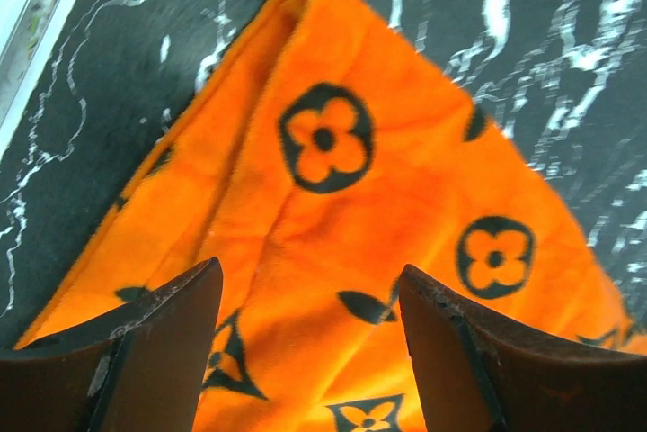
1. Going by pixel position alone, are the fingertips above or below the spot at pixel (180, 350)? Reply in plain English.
The fingertips appear above the spot at pixel (180, 350) in the photo.
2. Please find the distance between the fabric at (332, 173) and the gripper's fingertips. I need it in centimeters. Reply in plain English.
Straight-line range from the fingertips to the fabric at (332, 173): 6.5 cm.
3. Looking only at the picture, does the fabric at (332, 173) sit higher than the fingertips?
Yes.
